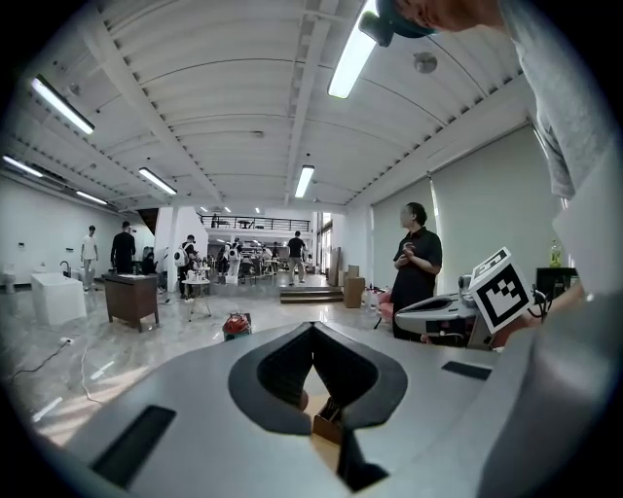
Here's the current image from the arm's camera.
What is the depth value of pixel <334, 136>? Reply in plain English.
Approximately 1.82 m.
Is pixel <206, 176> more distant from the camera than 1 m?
Yes.
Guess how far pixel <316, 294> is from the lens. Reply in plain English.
Approximately 4.01 m.
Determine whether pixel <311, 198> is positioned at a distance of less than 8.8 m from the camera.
Yes.
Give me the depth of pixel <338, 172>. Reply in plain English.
Somewhere near 2.77 m.
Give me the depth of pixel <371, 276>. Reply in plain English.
That's 3.46 m.
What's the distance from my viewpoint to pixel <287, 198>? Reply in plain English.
The camera is 3.68 m from pixel <287, 198>.
